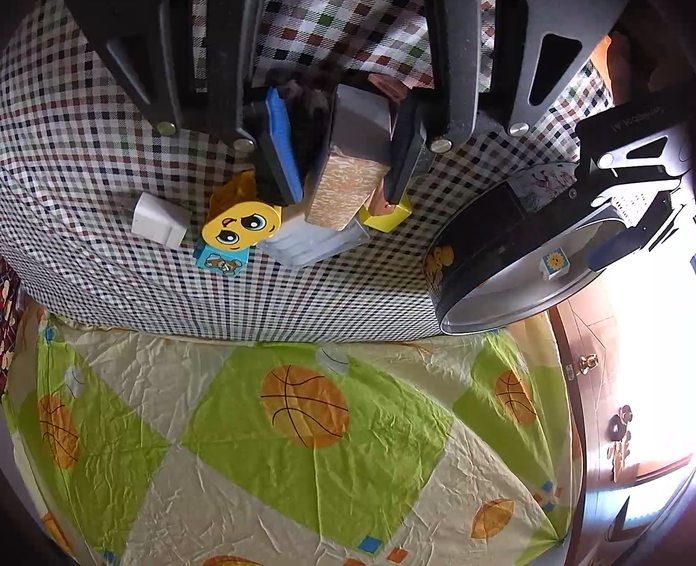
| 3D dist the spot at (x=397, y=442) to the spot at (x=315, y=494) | 18.5 cm |
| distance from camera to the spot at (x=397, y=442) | 41.6 cm |
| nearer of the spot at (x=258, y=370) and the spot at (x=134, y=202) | The spot at (x=134, y=202) |
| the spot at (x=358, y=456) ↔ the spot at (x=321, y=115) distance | 49.3 cm |
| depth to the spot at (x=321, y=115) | 9.8 cm |
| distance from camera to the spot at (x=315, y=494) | 32.8 cm |
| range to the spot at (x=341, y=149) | 8.8 cm |
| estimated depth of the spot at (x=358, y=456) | 38.6 cm |
